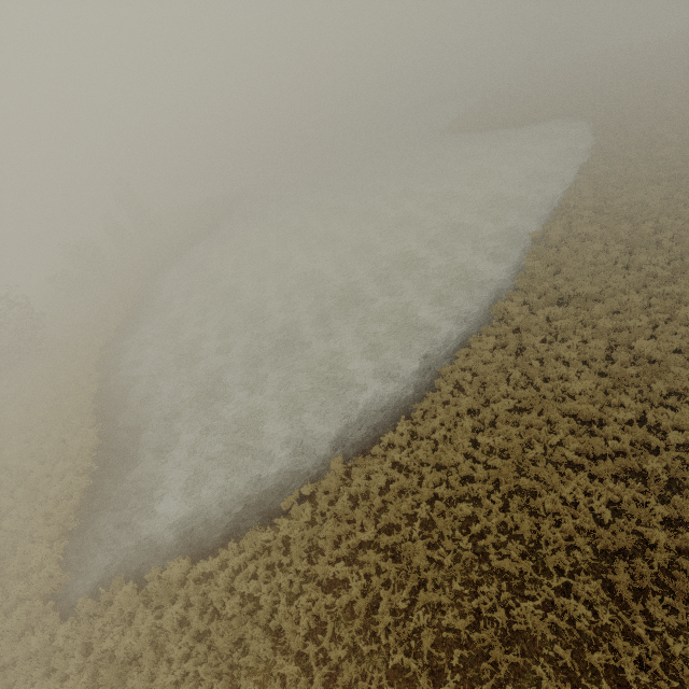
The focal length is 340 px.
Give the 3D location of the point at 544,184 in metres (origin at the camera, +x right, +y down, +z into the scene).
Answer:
(15.67, -12.54, 27.03)

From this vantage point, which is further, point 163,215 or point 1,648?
point 163,215

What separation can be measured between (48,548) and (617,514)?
1966 cm

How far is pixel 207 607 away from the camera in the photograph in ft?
34.8

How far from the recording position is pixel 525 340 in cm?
1446

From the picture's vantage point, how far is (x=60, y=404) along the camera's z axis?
21.6 meters

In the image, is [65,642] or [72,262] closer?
[65,642]

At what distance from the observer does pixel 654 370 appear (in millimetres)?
11953

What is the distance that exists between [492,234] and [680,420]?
16.4 metres

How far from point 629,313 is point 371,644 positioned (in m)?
15.0

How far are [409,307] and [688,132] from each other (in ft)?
85.5

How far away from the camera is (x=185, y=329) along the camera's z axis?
25734 millimetres

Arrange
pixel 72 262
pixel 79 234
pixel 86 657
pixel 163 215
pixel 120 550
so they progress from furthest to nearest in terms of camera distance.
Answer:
pixel 79 234 > pixel 163 215 > pixel 72 262 > pixel 120 550 > pixel 86 657

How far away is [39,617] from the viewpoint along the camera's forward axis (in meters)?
11.8

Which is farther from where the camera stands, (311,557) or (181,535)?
(181,535)

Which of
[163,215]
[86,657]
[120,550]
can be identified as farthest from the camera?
[163,215]

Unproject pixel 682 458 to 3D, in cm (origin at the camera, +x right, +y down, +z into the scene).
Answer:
(978, 329, 998)

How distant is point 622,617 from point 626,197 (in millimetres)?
22299

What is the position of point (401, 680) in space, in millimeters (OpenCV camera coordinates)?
(1341, 7980, 8172)
